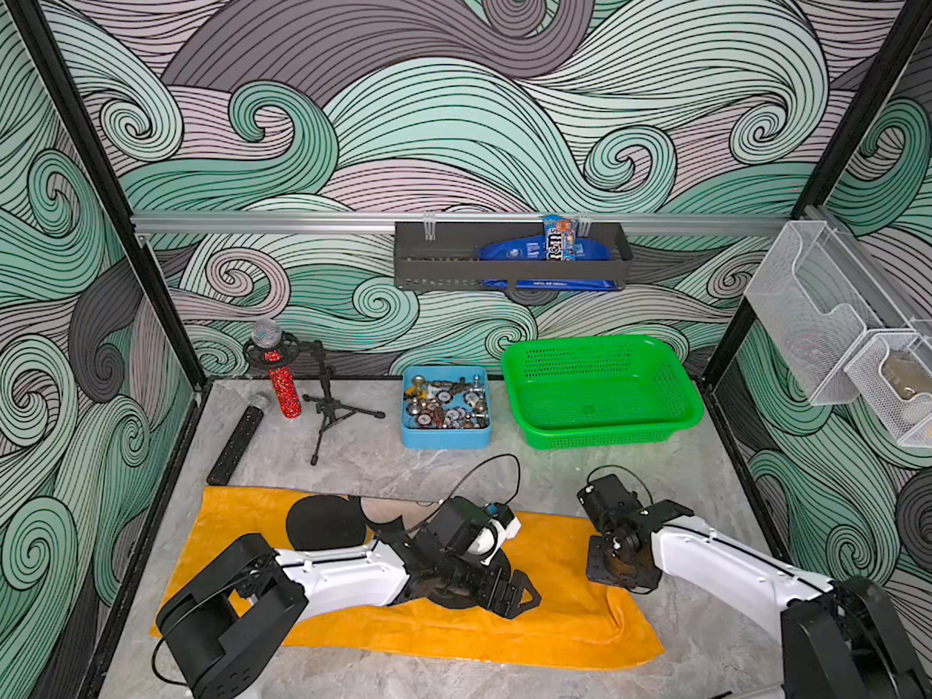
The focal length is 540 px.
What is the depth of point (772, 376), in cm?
106.6
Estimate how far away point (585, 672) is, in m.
0.828
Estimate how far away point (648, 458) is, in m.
1.097
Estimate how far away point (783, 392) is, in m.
1.036
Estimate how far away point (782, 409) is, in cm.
103.7
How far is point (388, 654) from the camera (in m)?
0.846
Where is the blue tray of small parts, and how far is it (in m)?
(448, 407), 1.173 m
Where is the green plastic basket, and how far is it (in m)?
(605, 392), 1.197 m
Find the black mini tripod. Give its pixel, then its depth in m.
(330, 409), 1.093 m
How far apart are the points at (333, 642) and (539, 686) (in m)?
0.324
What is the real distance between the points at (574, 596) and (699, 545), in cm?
35.9
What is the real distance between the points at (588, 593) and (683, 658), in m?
0.166
